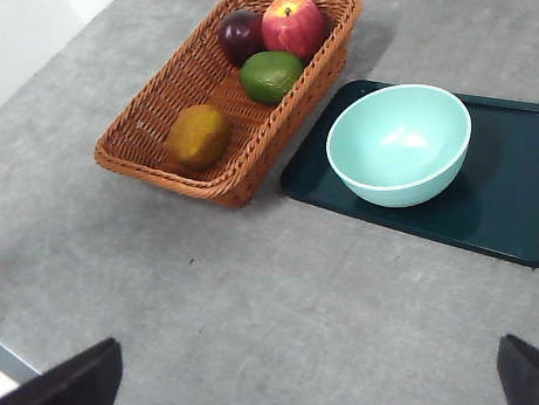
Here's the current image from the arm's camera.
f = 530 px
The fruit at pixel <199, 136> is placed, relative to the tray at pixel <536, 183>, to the left in this shot.
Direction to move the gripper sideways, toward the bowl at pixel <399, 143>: right.
